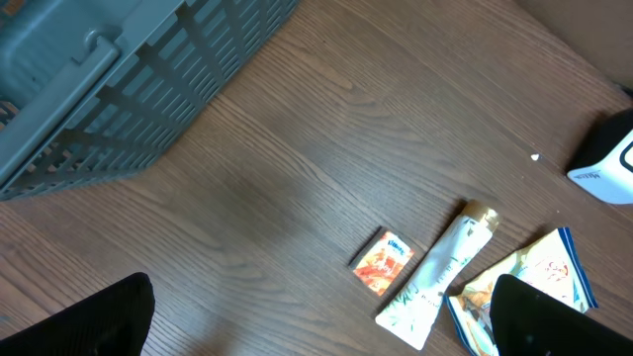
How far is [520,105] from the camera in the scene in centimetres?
47.4

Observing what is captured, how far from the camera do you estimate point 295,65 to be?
17.56 inches

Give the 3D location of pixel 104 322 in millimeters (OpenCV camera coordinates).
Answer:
(-48, 32, 71)

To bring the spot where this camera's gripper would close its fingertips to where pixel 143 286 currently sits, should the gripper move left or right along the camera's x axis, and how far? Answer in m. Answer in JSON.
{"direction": "left", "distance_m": 0.046}

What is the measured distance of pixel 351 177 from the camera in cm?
44.9

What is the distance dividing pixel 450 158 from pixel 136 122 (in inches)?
15.54

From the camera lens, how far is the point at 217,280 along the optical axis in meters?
0.430

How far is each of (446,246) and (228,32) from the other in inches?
14.37

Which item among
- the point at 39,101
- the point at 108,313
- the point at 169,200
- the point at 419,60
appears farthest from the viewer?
the point at 419,60

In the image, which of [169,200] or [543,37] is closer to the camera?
[169,200]

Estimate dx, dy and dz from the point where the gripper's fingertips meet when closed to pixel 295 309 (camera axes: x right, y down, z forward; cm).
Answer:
(-3.1, 14.4, 34.2)

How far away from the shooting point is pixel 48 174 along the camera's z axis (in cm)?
22.4

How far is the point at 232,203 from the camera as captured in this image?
1.422 feet

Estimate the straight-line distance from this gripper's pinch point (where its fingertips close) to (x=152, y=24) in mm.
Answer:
190

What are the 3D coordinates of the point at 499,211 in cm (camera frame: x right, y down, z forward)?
(26.6, 4.7, 46.7)

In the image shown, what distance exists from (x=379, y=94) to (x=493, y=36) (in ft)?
0.648

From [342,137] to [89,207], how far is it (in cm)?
34.8

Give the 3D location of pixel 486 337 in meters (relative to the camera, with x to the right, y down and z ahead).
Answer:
(0.228, 0.215, 0.431)

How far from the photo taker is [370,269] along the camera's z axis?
0.420 metres

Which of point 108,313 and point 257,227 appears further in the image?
point 257,227

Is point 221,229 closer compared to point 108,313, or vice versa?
point 108,313

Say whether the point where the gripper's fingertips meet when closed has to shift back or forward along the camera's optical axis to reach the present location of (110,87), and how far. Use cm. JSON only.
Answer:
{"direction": "forward", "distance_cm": 11.1}

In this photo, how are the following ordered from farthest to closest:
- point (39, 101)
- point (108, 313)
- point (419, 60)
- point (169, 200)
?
point (419, 60), point (169, 200), point (39, 101), point (108, 313)

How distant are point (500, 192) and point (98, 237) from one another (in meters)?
0.561

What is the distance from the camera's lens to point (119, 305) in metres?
0.076

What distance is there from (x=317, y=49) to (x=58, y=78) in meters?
0.330

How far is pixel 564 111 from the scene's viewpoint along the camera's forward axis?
480 millimetres
